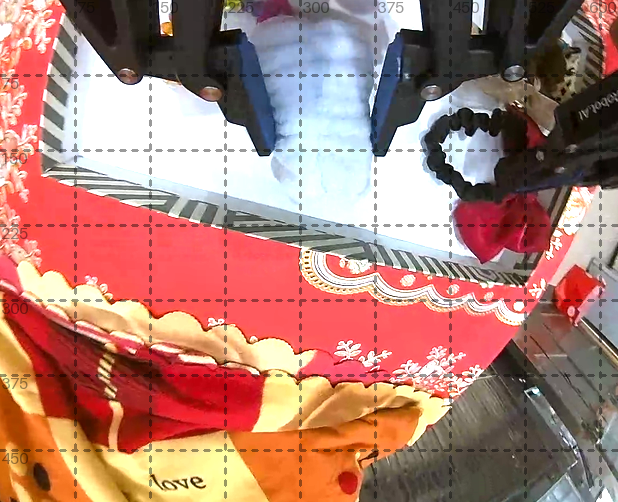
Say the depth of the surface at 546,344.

That's 39.7 in.

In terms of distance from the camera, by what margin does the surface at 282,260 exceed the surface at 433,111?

The surface at 282,260 is farther by 1.5 in.

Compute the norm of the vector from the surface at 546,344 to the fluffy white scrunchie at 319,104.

Roughly 62.2 in.

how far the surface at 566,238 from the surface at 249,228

I'd say 11.5 in.

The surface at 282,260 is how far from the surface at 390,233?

Close to 2.7 in.

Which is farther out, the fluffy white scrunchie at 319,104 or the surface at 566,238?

The surface at 566,238 sits farther back.

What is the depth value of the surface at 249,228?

It's roughly 5.1 in from the lens.

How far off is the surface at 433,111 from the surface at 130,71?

Straight line: 6.0 in.

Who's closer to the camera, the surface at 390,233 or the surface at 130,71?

Should be the surface at 130,71.

